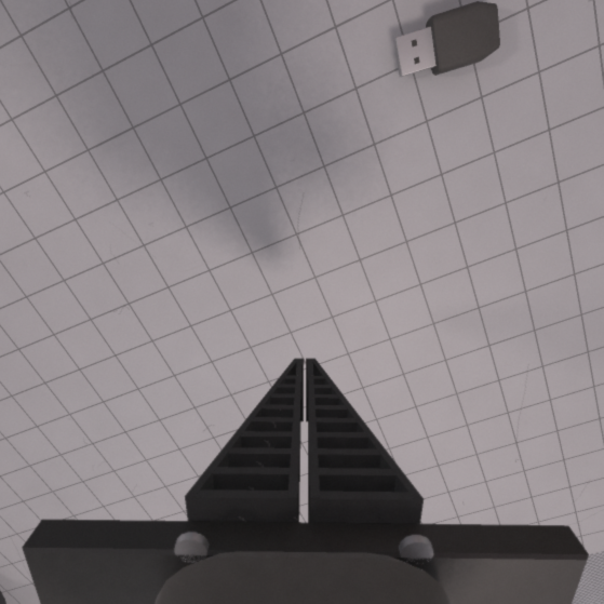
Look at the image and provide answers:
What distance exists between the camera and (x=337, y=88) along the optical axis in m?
0.149

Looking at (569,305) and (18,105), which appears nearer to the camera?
(18,105)

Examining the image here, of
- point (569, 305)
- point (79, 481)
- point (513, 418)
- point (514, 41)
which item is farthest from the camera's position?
point (79, 481)

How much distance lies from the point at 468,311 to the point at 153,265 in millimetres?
142

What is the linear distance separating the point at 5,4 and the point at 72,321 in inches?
4.82

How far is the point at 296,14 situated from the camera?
0.141 metres

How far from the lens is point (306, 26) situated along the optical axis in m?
0.142

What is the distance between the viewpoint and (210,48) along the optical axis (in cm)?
14.5

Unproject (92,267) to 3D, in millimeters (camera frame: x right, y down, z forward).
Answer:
(-92, -15, 178)

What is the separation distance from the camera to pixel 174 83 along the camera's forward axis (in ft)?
0.491

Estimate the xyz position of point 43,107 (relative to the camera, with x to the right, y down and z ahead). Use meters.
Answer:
(-0.098, -0.074, 0.153)

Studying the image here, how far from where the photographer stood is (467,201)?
0.539 ft

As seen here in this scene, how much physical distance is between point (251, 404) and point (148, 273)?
0.267 feet

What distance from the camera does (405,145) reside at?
0.156 metres

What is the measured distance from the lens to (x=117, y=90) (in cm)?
15.1

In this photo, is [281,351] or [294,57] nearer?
[294,57]

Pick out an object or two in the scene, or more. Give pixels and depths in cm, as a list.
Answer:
- USB stick (450,40): 13.4 cm

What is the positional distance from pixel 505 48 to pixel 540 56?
0.013 metres
